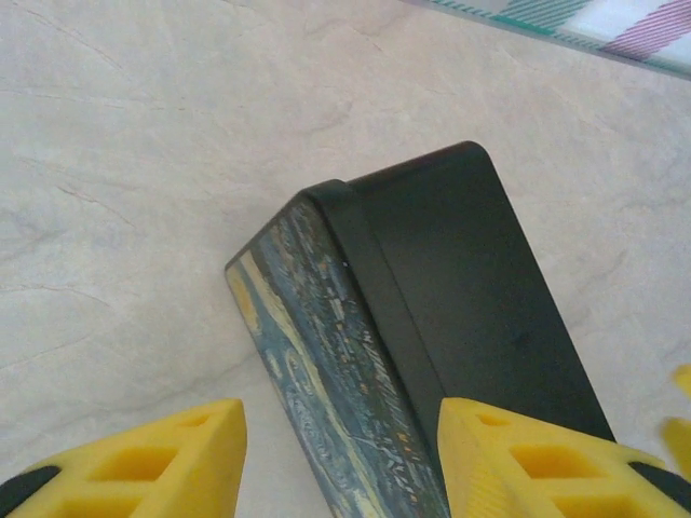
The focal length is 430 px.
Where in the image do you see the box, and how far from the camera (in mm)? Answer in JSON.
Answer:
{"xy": [475, 281], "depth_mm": 163}

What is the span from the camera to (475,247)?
0.17 m

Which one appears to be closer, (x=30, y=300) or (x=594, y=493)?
(x=594, y=493)

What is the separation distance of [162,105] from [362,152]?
0.16 meters

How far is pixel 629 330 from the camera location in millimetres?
452

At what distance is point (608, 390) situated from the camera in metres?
0.42

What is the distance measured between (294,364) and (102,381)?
0.13m

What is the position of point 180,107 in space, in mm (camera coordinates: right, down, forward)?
(-116, -112, 308)

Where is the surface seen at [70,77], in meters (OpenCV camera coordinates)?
(-0.181, -0.124, 0.283)

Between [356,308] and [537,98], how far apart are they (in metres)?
0.42

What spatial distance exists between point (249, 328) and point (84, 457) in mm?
230

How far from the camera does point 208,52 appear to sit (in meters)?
0.32

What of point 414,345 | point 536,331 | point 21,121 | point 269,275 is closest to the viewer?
point 414,345

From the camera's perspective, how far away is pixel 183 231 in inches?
11.56

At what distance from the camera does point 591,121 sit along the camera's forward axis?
0.49 meters

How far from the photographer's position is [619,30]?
50.2 cm

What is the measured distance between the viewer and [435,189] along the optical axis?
0.540 feet

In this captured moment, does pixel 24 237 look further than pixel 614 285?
No
